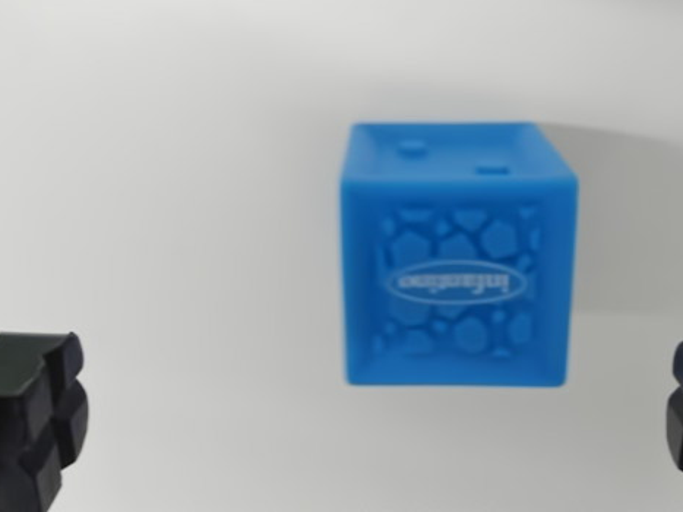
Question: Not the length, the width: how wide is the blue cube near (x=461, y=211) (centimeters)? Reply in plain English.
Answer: The span of the blue cube near (x=461, y=211) from edge to edge is 5.3 cm.

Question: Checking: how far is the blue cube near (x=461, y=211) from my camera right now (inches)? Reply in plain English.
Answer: The blue cube near (x=461, y=211) is at a depth of 6.7 in.

